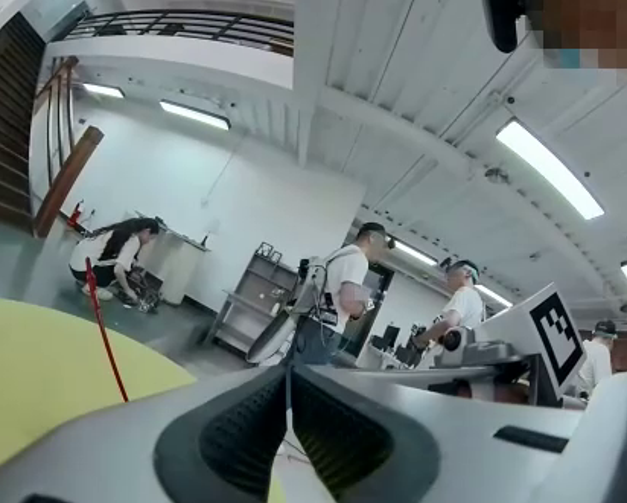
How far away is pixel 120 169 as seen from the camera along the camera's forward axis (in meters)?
2.82

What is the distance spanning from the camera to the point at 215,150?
304.4cm

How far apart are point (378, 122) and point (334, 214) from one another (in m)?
1.38

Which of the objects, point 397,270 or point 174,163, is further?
point 397,270

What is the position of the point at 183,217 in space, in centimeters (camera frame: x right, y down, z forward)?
(-177.6, -47.9, 281.4)

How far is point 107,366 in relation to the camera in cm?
31.2

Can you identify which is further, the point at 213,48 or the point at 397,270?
the point at 397,270

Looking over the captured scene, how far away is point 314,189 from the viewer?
309.3 centimetres

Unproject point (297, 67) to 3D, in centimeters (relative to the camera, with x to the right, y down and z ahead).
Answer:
(-9.5, -151.2, 158.7)

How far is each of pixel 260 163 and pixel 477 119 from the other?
2.60 meters

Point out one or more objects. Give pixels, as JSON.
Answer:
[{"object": "red stick", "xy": [92, 284]}]

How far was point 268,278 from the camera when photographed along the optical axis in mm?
2743

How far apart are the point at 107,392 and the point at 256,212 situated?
2815 millimetres

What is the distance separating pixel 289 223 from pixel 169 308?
177.7 centimetres

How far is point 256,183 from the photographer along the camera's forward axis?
301.3cm

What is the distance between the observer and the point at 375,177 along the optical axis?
3003mm

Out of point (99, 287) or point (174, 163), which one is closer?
point (99, 287)

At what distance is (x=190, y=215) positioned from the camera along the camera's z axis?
2829mm
